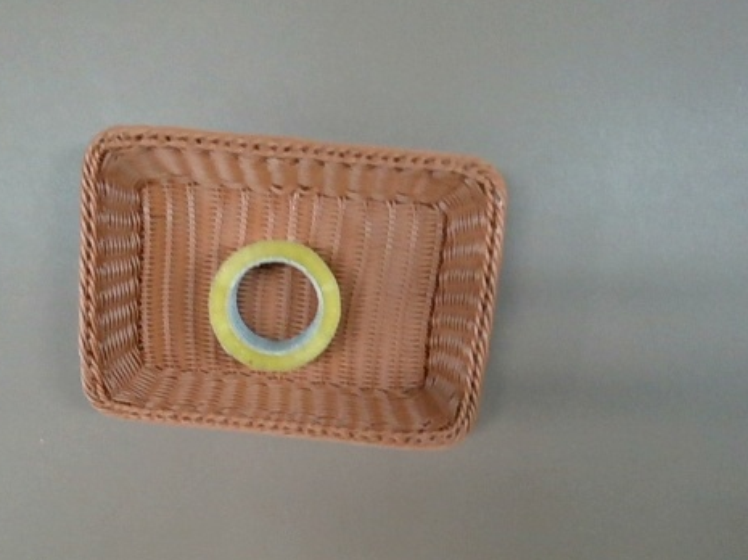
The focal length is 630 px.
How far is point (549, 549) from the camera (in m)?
0.625
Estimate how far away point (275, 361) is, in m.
0.552
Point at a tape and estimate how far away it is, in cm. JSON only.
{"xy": [261, 354], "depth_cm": 54.8}
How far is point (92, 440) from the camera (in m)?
0.617
